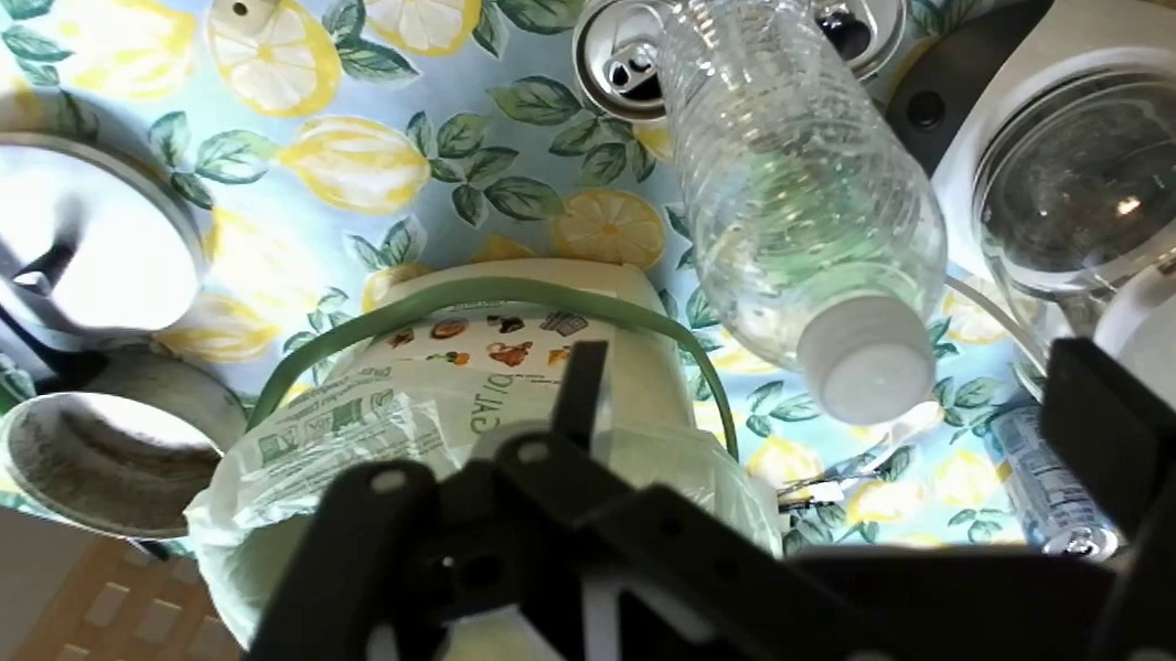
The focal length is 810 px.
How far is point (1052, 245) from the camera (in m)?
0.446
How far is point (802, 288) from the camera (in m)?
0.181
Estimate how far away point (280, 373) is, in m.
0.480
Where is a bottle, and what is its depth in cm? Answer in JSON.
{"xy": [795, 166], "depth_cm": 19.9}
